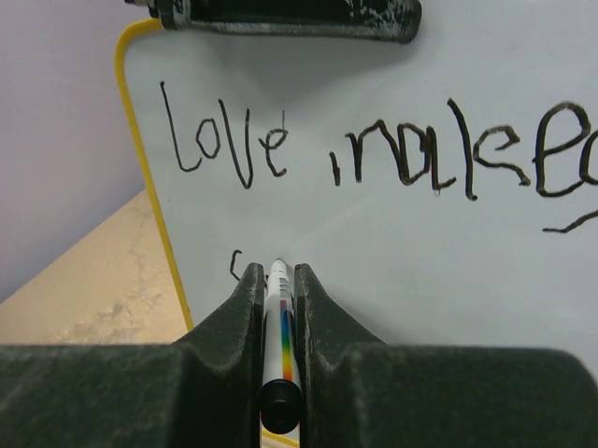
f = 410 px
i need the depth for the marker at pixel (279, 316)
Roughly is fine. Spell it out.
Twelve centimetres.
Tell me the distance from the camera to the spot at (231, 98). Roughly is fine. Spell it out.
Twenty centimetres.
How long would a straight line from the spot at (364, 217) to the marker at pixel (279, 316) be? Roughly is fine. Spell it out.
Eight centimetres.
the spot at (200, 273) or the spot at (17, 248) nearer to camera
The spot at (200, 273).
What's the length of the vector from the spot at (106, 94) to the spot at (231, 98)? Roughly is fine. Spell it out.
Forty-seven centimetres.
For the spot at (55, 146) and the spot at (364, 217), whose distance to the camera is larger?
The spot at (55, 146).
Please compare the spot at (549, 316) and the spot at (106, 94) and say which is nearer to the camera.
The spot at (549, 316).
